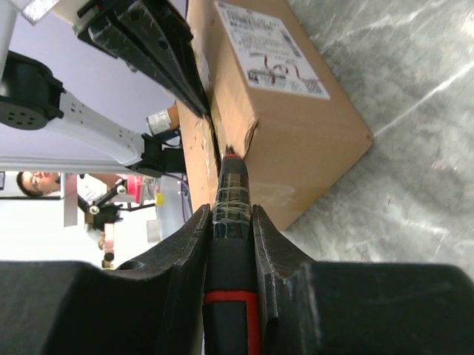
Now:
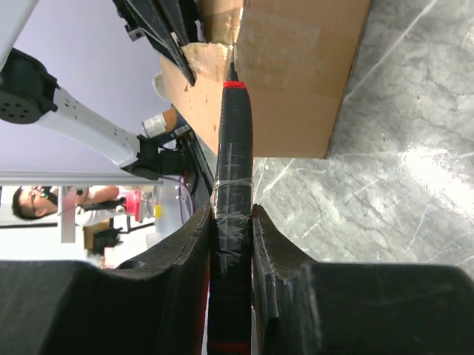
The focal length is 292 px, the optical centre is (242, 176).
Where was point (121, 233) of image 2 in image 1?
[121, 209]
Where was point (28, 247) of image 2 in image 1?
[30, 219]
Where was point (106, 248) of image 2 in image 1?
[106, 224]
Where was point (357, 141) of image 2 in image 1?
[362, 195]
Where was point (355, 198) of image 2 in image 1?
[355, 249]
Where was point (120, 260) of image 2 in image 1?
[120, 237]
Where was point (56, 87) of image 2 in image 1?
[62, 91]
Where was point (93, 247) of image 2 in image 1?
[94, 222]
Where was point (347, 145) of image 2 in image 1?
[352, 195]
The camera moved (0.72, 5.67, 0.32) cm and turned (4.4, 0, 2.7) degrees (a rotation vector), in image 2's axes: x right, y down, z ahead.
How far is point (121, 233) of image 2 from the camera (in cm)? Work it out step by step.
Match in image 1: (121, 209)
Lens distortion: small
With the camera's turn undone = (121, 209) rotated by (-4.4, 0, -2.7) degrees = (122, 238)
Disparity in y = 238 - 233 = 5 px, too small to triangulate
Depth by eye: about 291.8 cm
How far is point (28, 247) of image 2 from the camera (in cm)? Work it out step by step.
Match in image 1: (30, 219)
Lens distortion: small
With the camera's turn undone = (30, 219) rotated by (-4.4, 0, -2.7) degrees = (29, 252)
Disparity in y = 252 - 247 = 5 px, too small to triangulate
Depth by eye: about 300.5 cm
